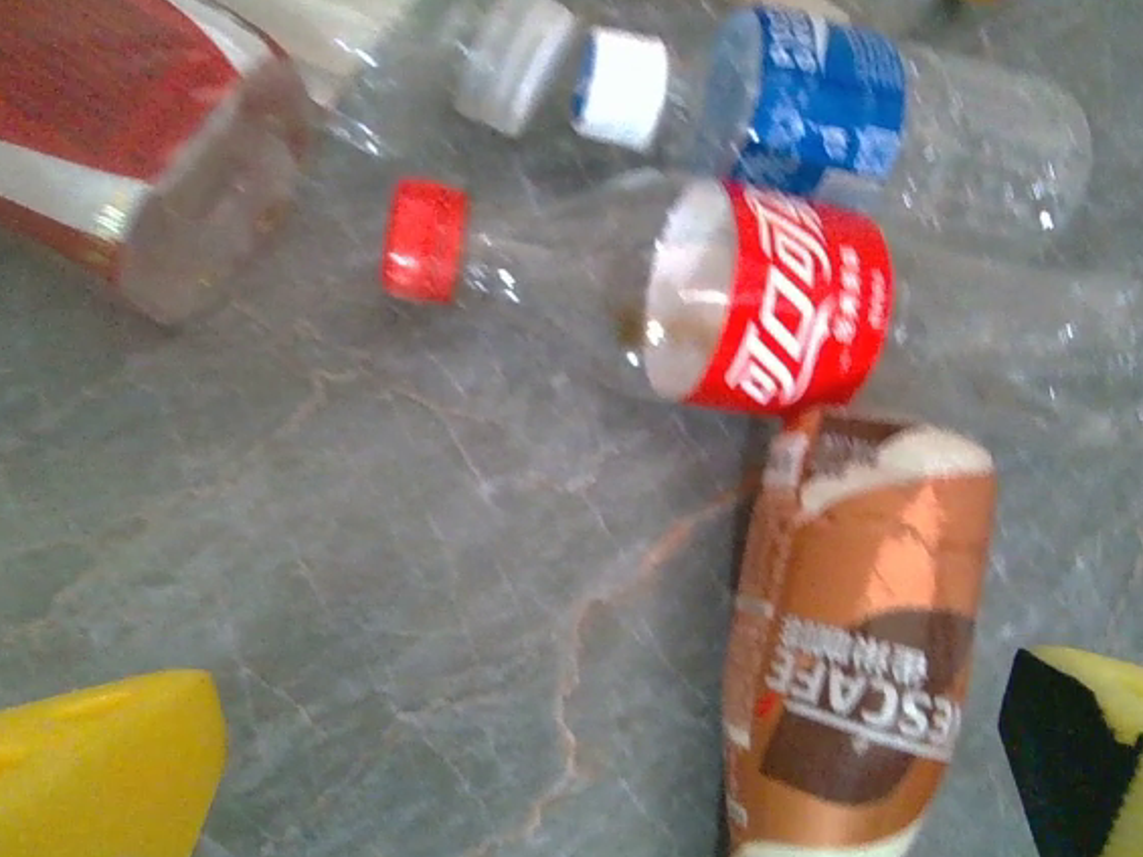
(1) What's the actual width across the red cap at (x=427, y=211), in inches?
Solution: 0.7 inches.
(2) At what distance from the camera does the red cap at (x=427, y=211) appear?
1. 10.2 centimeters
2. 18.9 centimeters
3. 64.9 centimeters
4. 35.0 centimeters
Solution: 2
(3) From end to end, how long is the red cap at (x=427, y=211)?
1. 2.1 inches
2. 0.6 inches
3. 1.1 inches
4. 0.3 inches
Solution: 3
